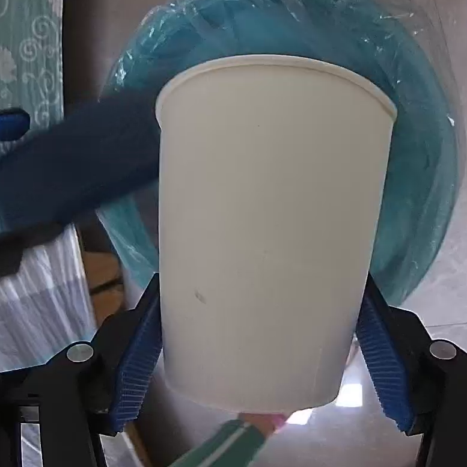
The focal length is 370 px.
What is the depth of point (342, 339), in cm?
9.0
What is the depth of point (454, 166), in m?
0.166
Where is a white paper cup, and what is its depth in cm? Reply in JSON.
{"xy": [272, 146], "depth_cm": 8.0}
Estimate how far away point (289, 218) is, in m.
0.080
